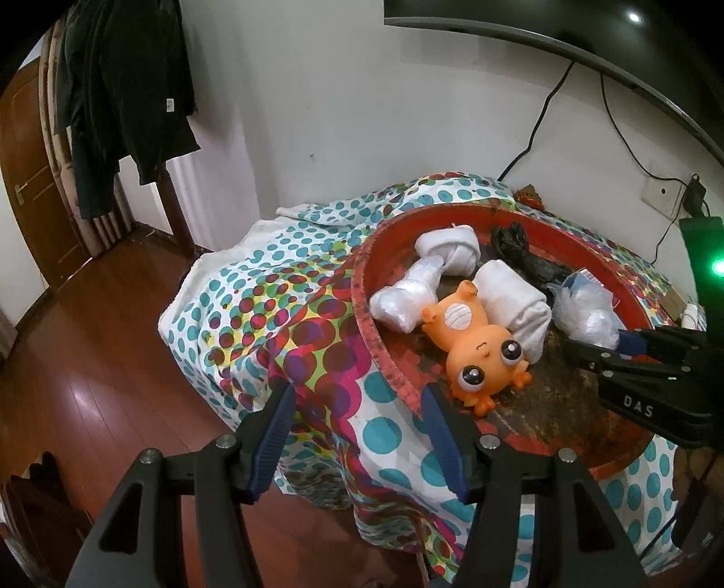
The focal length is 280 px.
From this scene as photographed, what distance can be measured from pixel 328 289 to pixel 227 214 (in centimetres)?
92.7

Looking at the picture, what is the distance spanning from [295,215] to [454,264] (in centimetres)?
51.3

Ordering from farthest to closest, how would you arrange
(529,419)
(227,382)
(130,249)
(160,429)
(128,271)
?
1. (130,249)
2. (128,271)
3. (160,429)
4. (227,382)
5. (529,419)

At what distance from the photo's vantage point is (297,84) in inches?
19.27

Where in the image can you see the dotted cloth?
(290, 317)

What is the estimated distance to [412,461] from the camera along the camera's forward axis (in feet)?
0.490

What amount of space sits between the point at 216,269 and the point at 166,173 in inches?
20.42

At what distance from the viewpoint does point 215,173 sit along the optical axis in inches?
32.95

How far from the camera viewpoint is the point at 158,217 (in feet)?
4.674

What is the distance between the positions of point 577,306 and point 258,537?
0.811 meters

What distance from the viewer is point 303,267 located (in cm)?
44.6

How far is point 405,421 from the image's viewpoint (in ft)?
0.548

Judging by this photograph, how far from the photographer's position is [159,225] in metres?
1.486

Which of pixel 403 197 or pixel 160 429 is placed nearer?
pixel 403 197

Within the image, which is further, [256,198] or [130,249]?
[130,249]

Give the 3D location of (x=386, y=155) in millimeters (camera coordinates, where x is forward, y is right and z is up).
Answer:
(529, 62, 336)

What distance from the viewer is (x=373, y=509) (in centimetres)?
21.4

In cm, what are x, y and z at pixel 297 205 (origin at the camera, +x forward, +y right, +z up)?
(75.2, -17.2, 30.8)
